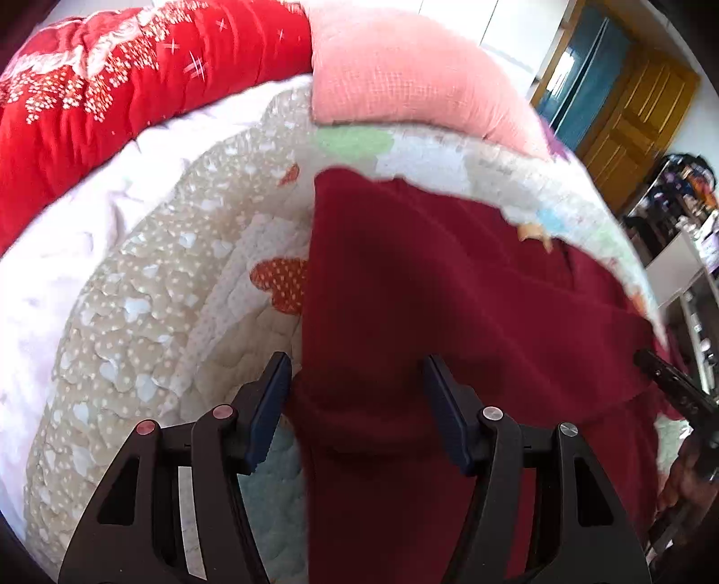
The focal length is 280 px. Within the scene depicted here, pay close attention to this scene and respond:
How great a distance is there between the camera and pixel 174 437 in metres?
0.064

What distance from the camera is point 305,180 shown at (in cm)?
21.5

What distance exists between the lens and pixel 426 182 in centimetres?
24.3

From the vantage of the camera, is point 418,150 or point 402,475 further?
point 418,150

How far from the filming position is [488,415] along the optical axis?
0.236 ft

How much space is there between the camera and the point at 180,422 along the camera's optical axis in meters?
0.103

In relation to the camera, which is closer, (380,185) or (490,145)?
(380,185)

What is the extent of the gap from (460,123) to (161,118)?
391mm

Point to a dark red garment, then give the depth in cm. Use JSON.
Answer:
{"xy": [449, 292], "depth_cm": 12.9}

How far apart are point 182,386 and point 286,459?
6.2 centimetres

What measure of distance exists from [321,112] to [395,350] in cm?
26.1

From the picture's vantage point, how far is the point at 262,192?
0.651ft

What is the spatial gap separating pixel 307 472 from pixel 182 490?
6.3cm

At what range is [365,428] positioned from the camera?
0.107m

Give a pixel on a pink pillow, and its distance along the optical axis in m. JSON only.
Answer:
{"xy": [404, 72], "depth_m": 0.239}

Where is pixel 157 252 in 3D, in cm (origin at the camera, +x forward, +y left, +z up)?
(14.5, 12.8, 2.7)

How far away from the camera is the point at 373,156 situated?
9.79 inches

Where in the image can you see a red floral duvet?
(112,99)

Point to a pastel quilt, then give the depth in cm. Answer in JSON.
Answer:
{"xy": [148, 287], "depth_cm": 13.2}

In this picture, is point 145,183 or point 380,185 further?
point 145,183

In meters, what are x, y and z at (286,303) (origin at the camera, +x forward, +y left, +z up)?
(0.153, 0.039, -0.005)
